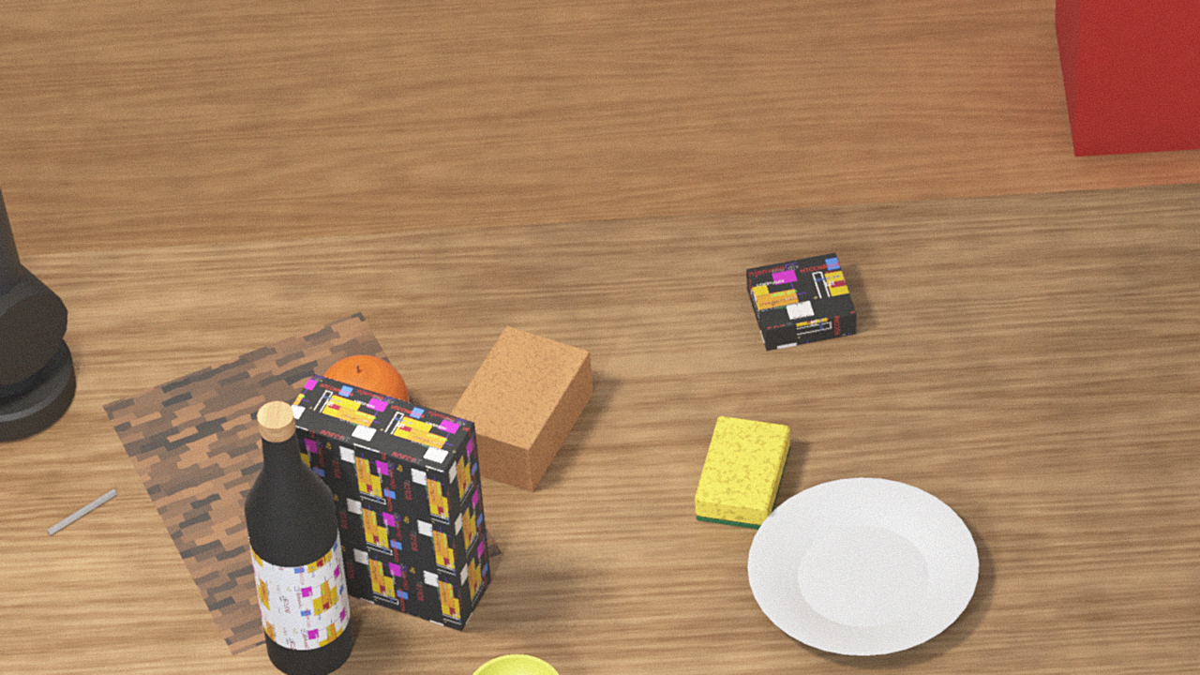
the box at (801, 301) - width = 0.3ft
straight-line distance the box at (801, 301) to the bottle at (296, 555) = 2.0ft
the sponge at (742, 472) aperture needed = 0.2ft
